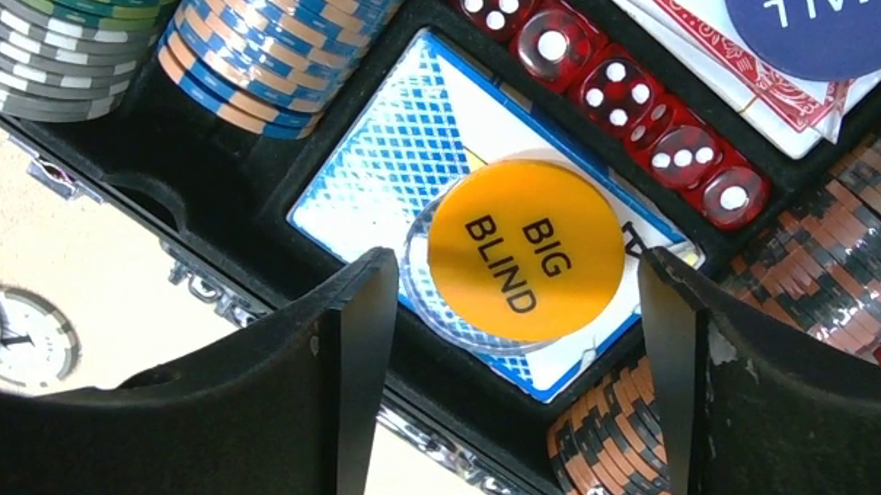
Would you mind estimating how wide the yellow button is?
That'd be about 4.8 centimeters.
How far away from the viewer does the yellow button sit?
Roughly 15.3 centimeters from the viewpoint.
